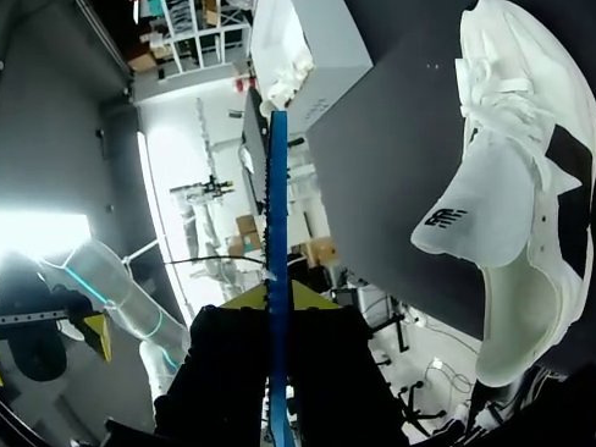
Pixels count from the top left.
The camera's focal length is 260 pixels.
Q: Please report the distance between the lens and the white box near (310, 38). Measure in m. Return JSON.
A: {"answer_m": 0.293}
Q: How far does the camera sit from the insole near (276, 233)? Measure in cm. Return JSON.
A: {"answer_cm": 9.7}
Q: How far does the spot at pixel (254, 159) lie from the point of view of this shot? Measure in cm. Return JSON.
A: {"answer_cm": 197.1}
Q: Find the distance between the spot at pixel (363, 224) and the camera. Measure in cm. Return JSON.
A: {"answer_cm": 53.3}
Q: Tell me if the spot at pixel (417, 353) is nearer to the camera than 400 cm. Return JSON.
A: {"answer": true}
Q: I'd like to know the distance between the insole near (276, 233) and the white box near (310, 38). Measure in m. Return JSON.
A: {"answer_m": 0.326}
